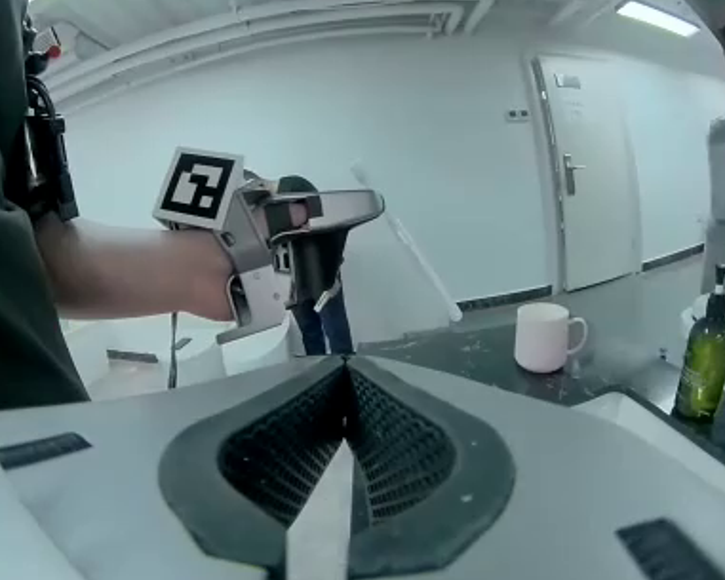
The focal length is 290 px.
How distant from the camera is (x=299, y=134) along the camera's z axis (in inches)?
72.94

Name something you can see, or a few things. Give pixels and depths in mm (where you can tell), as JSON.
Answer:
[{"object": "cup", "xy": [550, 335], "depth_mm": 411}, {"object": "green soap bottle", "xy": [705, 356]}]

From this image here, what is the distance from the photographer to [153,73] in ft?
5.213

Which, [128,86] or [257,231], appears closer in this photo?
[257,231]

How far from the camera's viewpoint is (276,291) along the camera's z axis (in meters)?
0.224

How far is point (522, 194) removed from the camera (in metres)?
2.004

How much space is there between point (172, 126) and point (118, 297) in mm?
2459

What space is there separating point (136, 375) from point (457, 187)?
2744 mm

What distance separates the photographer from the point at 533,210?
2.034m

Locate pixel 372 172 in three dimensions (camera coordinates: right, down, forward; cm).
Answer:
(7.6, -84.3, 194.2)

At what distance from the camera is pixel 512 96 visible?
180.9 centimetres

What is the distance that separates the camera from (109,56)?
1218 mm

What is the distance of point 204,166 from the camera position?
0.622 ft

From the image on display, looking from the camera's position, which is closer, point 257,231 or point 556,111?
point 257,231

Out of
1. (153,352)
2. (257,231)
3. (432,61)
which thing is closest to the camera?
(257,231)

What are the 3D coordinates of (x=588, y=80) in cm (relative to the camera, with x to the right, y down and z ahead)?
(208.8, -170.6, 174.2)

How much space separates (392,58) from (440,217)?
130.2 cm

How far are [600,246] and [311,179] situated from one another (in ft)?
8.163
